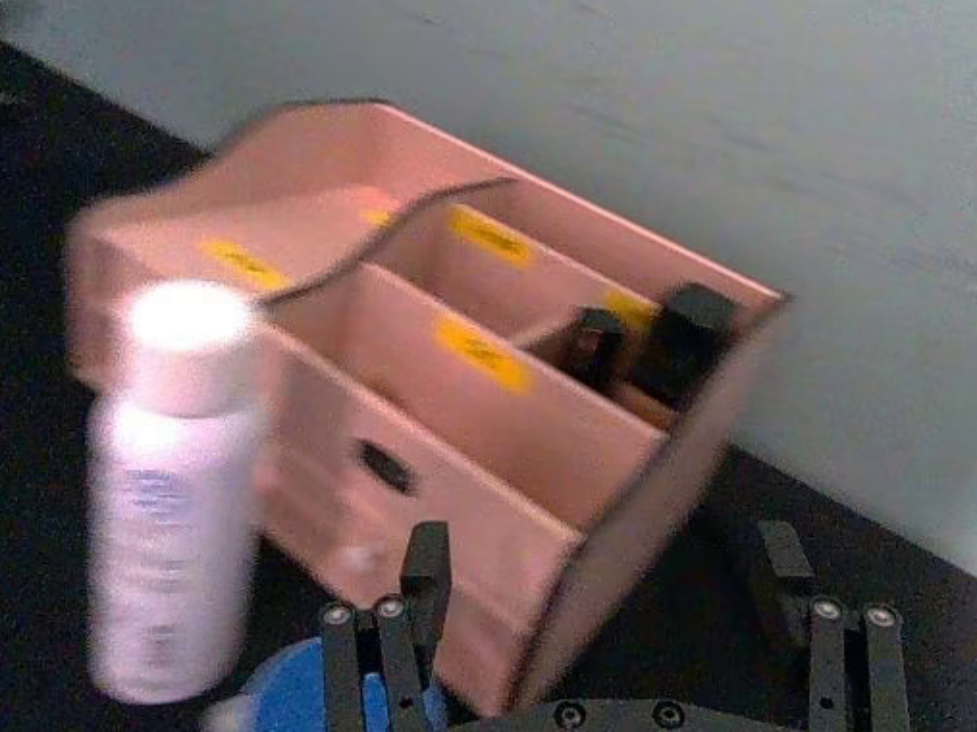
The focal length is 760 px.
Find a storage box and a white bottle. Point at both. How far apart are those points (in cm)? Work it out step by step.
Storage box: at (365, 274), depth ~ 34.6 cm
White bottle: at (176, 438), depth ~ 20.5 cm
Offset across the image ~ 5.2 cm
Depth offset = 34.6 - 20.5 = 14.1 cm
Straight-line distance = sqrt(offset across the image**2 + depth offset**2) = sqrt(5.2**2 + 14.1**2) = 15.0 cm
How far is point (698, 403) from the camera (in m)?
0.289
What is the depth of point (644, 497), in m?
0.281
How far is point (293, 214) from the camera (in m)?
0.419
